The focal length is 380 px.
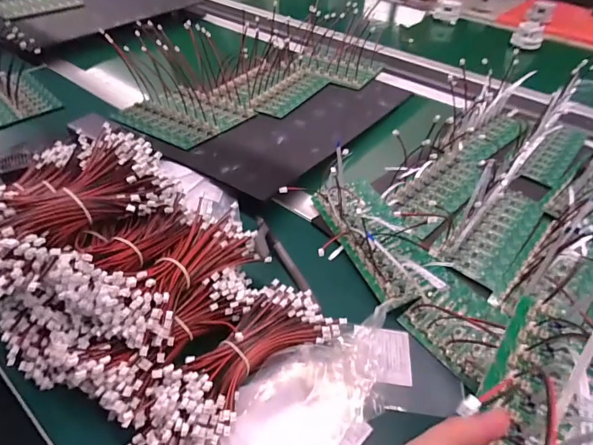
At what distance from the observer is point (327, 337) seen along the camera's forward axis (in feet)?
1.141

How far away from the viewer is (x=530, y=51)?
0.969 metres

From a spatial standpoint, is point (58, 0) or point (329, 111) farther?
point (58, 0)

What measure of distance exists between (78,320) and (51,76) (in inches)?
27.24

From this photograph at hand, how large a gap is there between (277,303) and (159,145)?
324 mm

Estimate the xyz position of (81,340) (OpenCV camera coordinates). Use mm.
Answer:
(-184, 101, 323)

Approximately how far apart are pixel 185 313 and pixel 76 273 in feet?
0.317

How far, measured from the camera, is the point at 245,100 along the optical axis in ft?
2.193

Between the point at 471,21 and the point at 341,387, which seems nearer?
the point at 341,387

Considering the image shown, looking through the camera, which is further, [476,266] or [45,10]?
[45,10]

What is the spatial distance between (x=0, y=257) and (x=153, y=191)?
132mm

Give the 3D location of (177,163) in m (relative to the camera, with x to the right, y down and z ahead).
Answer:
(-0.167, -0.082, 0.529)

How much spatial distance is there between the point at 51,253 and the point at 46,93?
56.4 centimetres

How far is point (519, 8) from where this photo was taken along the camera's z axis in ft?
3.819

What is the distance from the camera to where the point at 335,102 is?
2.340ft

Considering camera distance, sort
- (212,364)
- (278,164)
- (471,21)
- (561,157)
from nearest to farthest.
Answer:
(212,364) < (278,164) < (561,157) < (471,21)

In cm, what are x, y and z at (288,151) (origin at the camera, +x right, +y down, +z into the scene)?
(-1.3, -10.7, 57.1)

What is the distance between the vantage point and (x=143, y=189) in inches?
14.49

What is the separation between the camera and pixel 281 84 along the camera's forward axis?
0.744 m

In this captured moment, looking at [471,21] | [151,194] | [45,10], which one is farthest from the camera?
[471,21]

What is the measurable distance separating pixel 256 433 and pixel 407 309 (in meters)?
0.192

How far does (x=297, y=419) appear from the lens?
317 mm

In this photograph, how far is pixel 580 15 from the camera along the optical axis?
3.744ft
